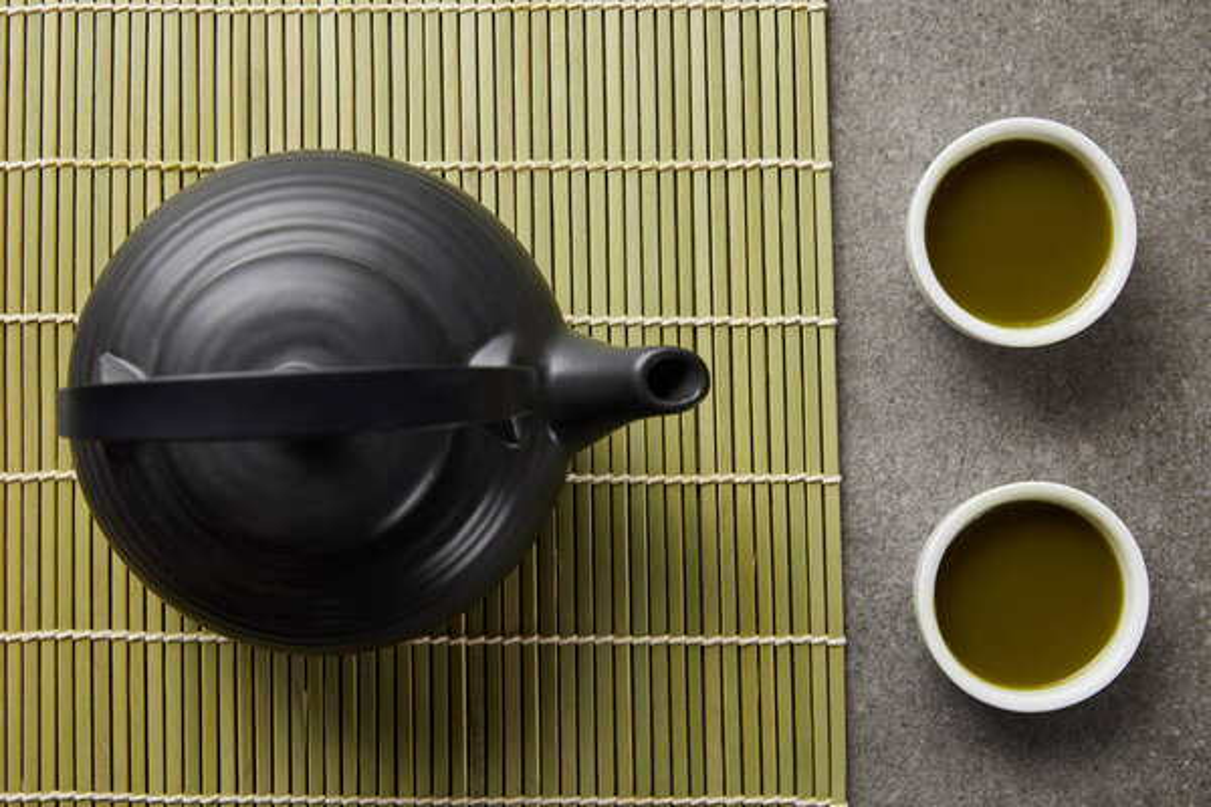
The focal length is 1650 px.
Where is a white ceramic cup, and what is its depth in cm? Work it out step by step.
Position in the image: (1103, 281)
Endpoints: (951, 323), (1096, 144)
Span in pixels = sqrt((1096 - 951)^2 + (323 - 144)^2) = 230 px
Physical span: about 7.8 cm
Distance = focal length * physical span / span in pixels = 1650 * 7.8 / 230 = 56.0 cm
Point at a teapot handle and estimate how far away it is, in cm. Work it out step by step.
Position in the image: (293, 404)
Endpoints: (59, 412), (535, 392)
Span in pixels = sqrt((535 - 59)^2 + (412 - 392)^2) = 476 px
Physical span: about 11.8 cm
Distance = focal length * physical span / span in pixels = 1650 * 11.8 / 476 = 40.9 cm
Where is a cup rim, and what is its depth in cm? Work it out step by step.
Position in the image: (1101, 660)
Endpoints: (921, 553), (1141, 638)
Span in pixels = sqrt((1141 - 921)^2 + (638 - 553)^2) = 236 px
Physical span: about 7.9 cm
Distance = focal length * physical span / span in pixels = 1650 * 7.9 / 236 = 55.2 cm
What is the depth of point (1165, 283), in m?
0.583
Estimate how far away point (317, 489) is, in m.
0.445
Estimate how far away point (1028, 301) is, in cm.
56.6
